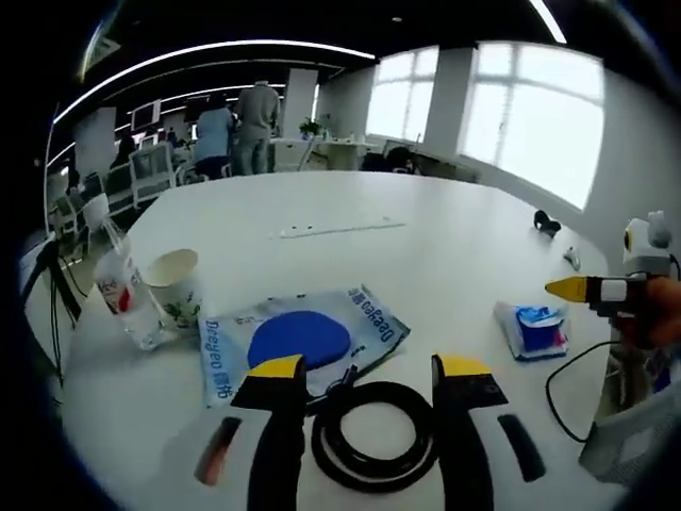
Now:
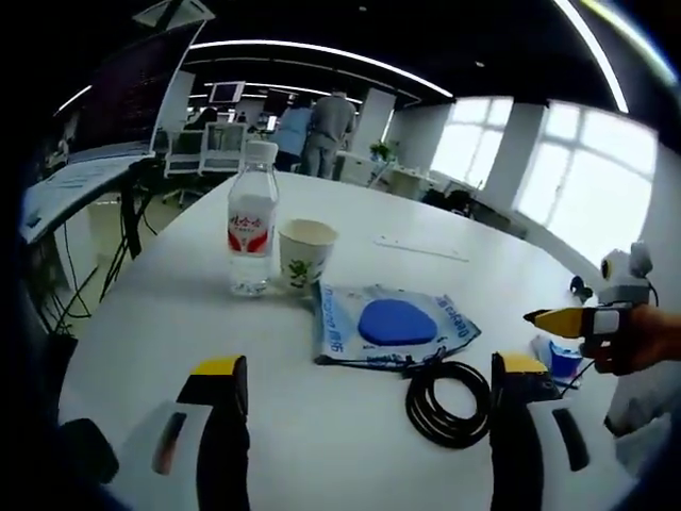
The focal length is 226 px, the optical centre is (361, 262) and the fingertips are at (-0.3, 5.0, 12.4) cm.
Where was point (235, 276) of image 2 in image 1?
[130, 334]
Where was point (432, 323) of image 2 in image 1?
[343, 330]
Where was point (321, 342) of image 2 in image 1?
[206, 390]
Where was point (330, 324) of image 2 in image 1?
[215, 366]
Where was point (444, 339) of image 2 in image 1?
[360, 350]
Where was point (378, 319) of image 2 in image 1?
[270, 345]
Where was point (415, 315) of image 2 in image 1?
[320, 325]
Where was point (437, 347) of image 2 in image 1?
[346, 368]
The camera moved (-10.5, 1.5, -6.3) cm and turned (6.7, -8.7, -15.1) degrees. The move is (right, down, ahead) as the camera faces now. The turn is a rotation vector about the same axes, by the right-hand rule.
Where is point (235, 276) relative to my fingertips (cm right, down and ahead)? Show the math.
In image 1: (130, 334)
Lens distortion: too large to triangulate
Depth ≈ 23.4 cm
Right of the camera ≈ -14.7 cm
Down from the camera ≈ 1.5 cm
Offset = (right, down, depth) - fingertips = (-14.7, 1.5, 23.4) - (-0.3, 5.0, 12.4) = (-14.4, -3.5, 11.0) cm
Between the fingers? no
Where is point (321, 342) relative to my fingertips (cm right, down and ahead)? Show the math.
In image 1: (206, 390)
Lens distortion: too large to triangulate
Depth ≈ 21.9 cm
Right of the camera ≈ -4.1 cm
Down from the camera ≈ 8.1 cm
Offset = (right, down, depth) - fingertips = (-4.1, 8.1, 21.9) - (-0.3, 5.0, 12.4) = (-3.8, 3.1, 9.5) cm
Between the fingers? no
